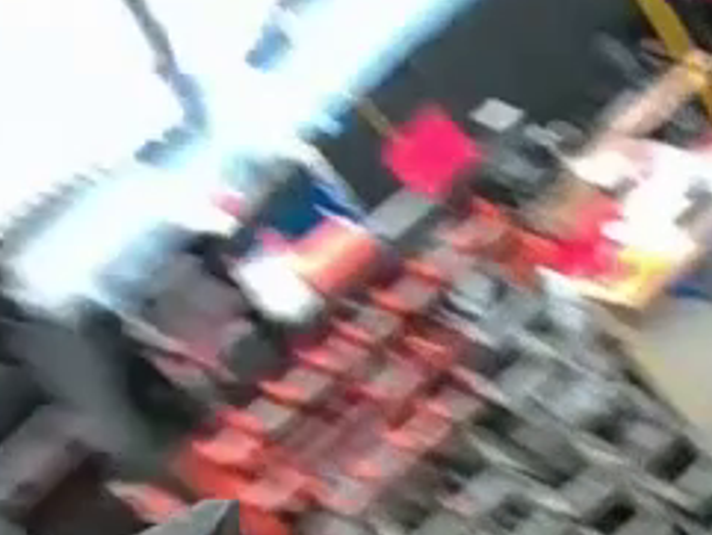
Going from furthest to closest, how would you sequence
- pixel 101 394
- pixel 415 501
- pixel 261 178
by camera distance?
1. pixel 261 178
2. pixel 415 501
3. pixel 101 394

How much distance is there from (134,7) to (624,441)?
2.188 m

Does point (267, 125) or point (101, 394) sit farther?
point (267, 125)

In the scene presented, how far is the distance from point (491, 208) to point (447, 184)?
0.109 meters

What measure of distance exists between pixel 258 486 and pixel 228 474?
0.070 meters

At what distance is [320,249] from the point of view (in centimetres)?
212.4

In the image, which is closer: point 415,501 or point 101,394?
point 101,394

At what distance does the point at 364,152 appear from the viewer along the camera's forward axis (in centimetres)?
478.4

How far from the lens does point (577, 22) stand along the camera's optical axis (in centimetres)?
480.6

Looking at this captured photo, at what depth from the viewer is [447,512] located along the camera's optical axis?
2.067m

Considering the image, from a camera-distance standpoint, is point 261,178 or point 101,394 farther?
point 261,178

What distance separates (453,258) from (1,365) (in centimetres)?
178.8

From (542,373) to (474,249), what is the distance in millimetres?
308

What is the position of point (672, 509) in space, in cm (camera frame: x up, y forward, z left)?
(-54.2, 205.3, -71.1)

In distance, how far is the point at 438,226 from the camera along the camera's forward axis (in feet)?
6.848

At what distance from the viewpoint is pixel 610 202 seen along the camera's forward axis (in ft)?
8.237

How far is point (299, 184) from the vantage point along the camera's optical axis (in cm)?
456.3

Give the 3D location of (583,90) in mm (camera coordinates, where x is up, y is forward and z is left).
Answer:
(868, 4770, -1133)

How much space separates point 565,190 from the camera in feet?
8.363

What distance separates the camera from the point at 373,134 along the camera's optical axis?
4788 mm

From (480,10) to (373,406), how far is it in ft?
10.517

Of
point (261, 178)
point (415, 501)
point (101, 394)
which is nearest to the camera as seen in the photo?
point (101, 394)

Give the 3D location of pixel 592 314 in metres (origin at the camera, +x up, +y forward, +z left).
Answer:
(-0.104, 2.062, -0.519)
